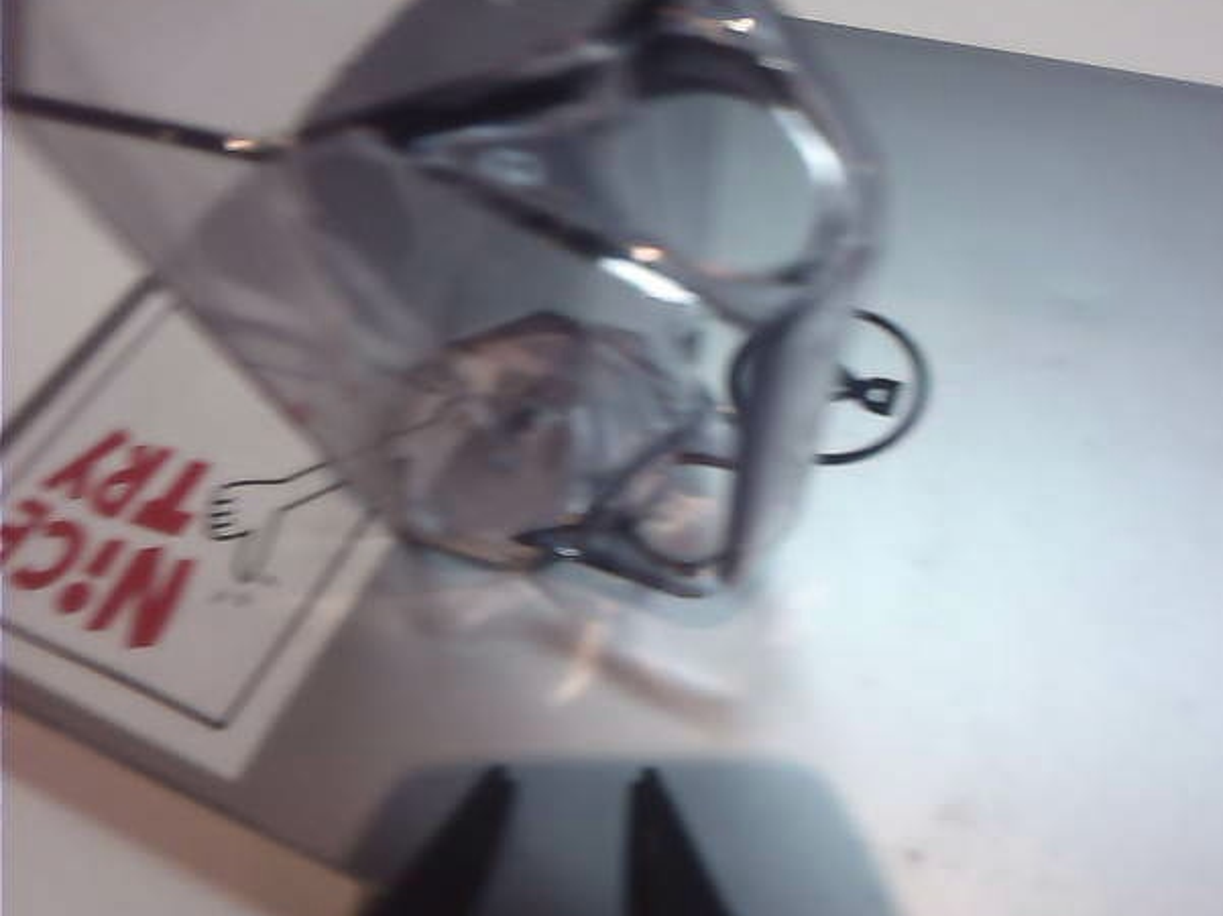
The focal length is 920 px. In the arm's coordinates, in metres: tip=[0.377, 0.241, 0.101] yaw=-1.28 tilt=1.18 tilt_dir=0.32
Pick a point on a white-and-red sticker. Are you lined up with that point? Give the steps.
White-and-red sticker: pixel (141, 546)
Where the gripper would land if lowered vertically: (630, 904)
Offset right in the image: about -0.096 m
Offset up in the image: about 0.061 m
Image right, in the arm's axes = (cos(yaw), sin(yaw)) = (cos(-1.28), sin(-1.28)) = (0.287, -0.958)
Image up, in the arm's axes = (-sin(yaw), cos(yaw)) = (0.958, 0.287)
Move = offset right * image right + offset up * image up = -0.096 * (0.287, -0.958) + 0.061 * (0.958, 0.287) = (0.031, 0.109) m
New position = tip + move = (0.377, 0.241) + (0.031, 0.109) = (0.408, 0.350) m
Length of the move = sqrt(0.031^2 + 0.109^2) = 0.113 m
Lined up (within 0.02 m)? 0.113 >= 0.02, so no
